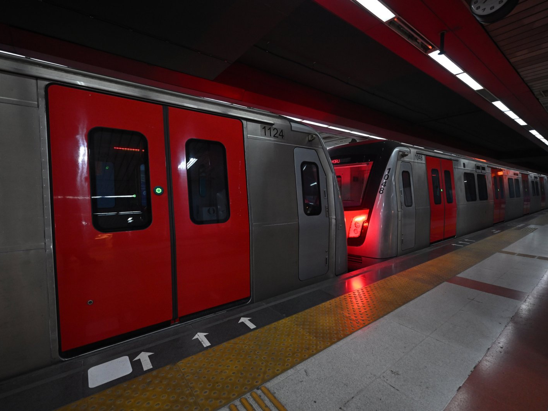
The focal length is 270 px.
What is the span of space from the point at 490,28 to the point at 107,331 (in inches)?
254

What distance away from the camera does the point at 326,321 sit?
2.85m

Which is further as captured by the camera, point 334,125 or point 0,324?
point 334,125

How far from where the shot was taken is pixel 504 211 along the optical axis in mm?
11331

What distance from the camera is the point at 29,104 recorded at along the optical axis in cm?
208

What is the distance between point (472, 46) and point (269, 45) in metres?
3.56

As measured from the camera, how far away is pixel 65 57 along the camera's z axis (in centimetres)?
442

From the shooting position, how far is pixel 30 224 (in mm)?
2061

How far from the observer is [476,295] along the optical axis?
138 inches

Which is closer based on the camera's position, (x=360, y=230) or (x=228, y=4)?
(x=228, y=4)

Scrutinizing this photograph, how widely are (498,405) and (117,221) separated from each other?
3122mm

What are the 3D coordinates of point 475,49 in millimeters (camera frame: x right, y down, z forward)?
(3513, -2708, 4581)

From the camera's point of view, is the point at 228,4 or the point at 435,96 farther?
the point at 435,96

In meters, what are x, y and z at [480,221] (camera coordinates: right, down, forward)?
(7.18, 0.57, 9.14)

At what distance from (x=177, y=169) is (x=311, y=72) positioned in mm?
4986

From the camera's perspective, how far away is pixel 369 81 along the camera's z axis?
6.86 metres

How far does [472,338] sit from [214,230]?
108 inches

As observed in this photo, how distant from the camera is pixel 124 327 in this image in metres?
2.45

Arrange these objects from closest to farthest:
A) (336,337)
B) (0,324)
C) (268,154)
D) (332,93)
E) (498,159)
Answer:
(0,324)
(336,337)
(268,154)
(332,93)
(498,159)

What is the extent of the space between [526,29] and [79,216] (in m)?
6.67

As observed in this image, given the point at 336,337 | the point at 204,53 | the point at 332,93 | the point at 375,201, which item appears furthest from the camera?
the point at 332,93

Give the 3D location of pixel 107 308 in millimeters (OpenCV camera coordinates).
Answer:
(-1375, 852, 2350)

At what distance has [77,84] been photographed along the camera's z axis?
224 centimetres
